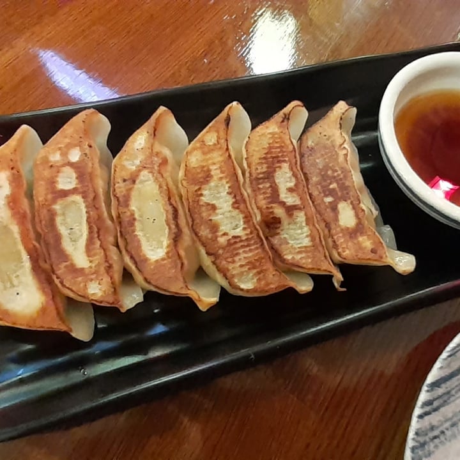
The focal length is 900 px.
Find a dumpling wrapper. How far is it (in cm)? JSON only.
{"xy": [157, 214], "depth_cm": 38.4}
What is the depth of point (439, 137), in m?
0.435
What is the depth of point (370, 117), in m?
0.454
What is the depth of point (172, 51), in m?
0.473
